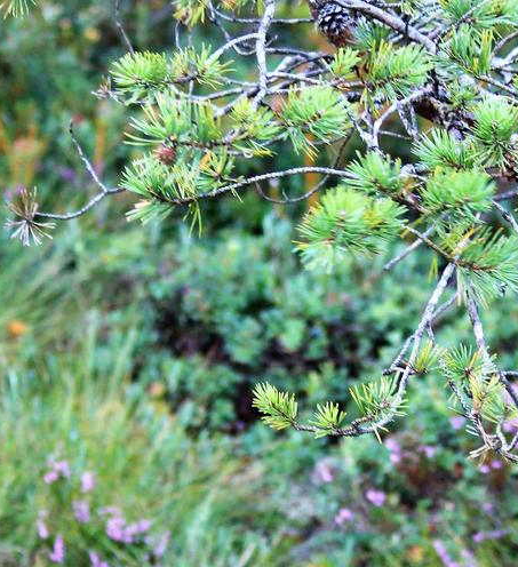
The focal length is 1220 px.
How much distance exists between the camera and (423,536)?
3.51 m

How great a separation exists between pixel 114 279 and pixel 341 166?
103 cm

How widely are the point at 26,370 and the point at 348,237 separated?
8.75ft

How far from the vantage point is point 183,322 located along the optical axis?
438 centimetres

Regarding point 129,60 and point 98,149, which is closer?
point 129,60

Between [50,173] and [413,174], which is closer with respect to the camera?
[413,174]

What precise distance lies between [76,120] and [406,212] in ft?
12.4

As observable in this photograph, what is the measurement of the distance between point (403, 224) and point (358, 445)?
2214mm

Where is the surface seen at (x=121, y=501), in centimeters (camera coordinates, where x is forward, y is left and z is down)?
(348, 38, 61)

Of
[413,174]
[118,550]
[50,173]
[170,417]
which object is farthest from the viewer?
[50,173]

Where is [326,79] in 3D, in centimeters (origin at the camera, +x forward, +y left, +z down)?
(189, -11, -32)

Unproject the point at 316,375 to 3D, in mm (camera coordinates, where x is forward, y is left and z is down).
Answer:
(3923, -184, 293)

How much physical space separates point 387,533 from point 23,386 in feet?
4.08

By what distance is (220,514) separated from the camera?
3697 mm

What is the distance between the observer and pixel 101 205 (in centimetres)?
477

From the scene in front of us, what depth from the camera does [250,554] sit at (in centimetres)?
348

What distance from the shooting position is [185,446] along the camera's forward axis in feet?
12.6

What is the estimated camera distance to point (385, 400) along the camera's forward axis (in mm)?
1700

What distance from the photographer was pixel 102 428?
3.79 meters

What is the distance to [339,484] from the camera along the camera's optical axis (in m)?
3.79

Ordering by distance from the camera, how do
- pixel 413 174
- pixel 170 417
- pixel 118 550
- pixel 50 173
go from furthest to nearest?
pixel 50 173 > pixel 170 417 > pixel 118 550 > pixel 413 174

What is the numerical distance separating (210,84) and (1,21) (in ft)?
14.8

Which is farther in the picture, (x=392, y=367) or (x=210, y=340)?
(x=210, y=340)
